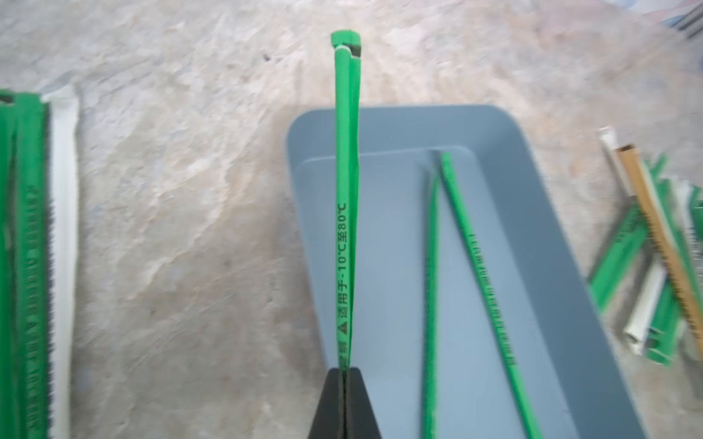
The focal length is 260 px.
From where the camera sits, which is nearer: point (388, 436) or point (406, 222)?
point (388, 436)

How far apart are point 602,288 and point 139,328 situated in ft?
1.14

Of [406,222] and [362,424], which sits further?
[406,222]

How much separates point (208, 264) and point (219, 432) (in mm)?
83

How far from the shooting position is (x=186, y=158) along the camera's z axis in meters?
0.17

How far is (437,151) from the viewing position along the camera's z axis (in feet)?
0.74

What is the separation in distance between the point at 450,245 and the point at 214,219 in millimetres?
166

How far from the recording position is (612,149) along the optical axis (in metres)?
0.31

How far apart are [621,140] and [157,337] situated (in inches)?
18.98

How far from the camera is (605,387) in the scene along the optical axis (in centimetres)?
17.5

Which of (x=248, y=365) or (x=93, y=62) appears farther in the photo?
(x=93, y=62)

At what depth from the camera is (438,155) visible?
0.22 meters

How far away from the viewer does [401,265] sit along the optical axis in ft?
0.60

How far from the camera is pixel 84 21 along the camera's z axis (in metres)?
0.18

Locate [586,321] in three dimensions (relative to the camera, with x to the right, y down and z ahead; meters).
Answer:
(0.159, 0.065, 0.181)

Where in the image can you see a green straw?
(346, 194)

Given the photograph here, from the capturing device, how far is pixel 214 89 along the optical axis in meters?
0.19

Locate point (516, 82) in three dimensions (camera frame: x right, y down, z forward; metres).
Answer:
(0.178, -0.138, 0.295)
